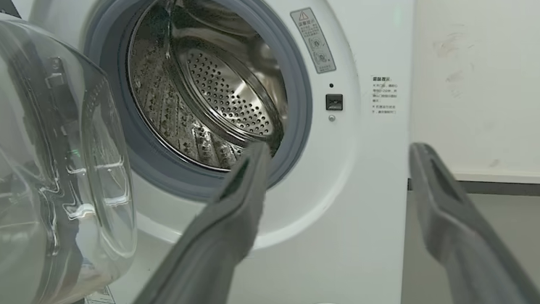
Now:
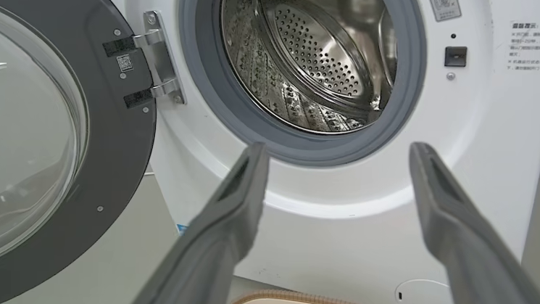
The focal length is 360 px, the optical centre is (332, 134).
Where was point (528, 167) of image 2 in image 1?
[396, 196]
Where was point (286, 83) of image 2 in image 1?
[198, 124]
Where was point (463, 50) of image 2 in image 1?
[340, 97]
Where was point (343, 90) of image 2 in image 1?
[254, 129]
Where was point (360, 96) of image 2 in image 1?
[271, 135]
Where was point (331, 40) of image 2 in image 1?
[242, 83]
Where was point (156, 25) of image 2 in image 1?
[58, 68]
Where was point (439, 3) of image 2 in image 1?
[318, 59]
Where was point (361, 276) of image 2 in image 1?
out of view
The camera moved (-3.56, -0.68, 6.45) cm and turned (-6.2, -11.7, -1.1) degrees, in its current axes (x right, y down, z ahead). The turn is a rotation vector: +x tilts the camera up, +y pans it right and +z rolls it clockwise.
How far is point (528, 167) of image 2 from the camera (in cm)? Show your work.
Match in image 1: (396, 196)
Lens distortion: small
Without the rotation = (396, 196) rotated by (6.2, 11.7, 1.1) degrees = (474, 161)
Parallax in x = 474 − 528 = -54 px
Pixels from centre = 474 − 332 = 142 px
Depth = (focal length × move right − pixels from centre × move ahead) ÷ parallax = (360 × (-3.56) − 142 × 6.45) ÷ (-54) = (-1281.6 − 915.9) ÷ (-54) = -2197.5 ÷ (-54) = 40.7 cm
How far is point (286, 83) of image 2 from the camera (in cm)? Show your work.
Match in image 1: (198, 124)
Lens distortion: small
Without the rotation = (198, 124) rotated by (6.2, 11.7, 1.1) degrees = (277, 84)
Parallax in x = 277 − 286 = -9 px, too small to triangulate
Depth by eye ≈ 86.2 cm
